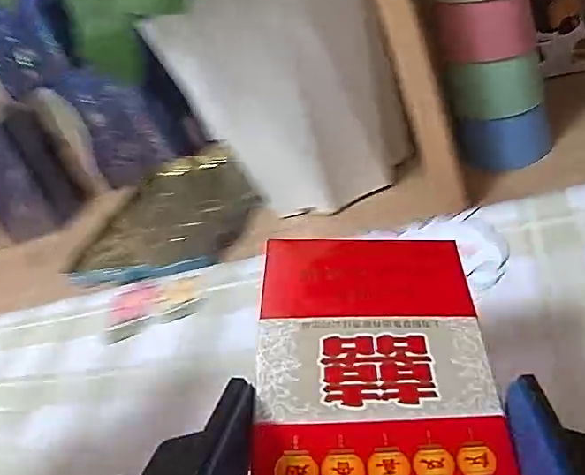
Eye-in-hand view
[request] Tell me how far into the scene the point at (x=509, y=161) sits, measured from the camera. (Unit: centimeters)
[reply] 36.0 centimeters.
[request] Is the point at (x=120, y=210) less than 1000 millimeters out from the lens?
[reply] Yes.
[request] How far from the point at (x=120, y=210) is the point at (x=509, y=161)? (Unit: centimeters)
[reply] 42.4 centimeters.
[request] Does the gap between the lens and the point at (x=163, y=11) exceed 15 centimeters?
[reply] Yes.
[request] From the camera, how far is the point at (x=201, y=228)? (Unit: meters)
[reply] 0.481 meters.
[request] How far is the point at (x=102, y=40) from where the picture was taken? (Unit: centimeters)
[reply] 26.7 centimeters.
